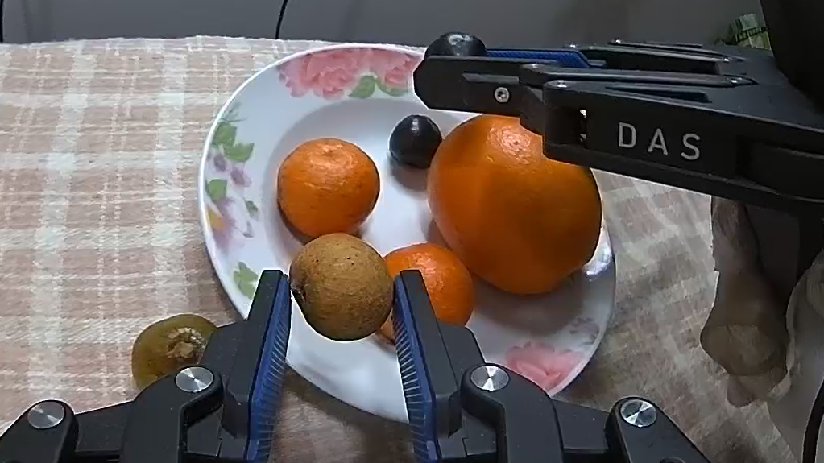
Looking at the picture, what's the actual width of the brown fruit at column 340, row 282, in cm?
2.2 centimeters wide.
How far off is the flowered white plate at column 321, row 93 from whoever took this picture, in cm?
I'd estimate 22.7 centimeters.
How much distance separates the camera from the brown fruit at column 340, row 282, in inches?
I'd estimate 4.4 inches.
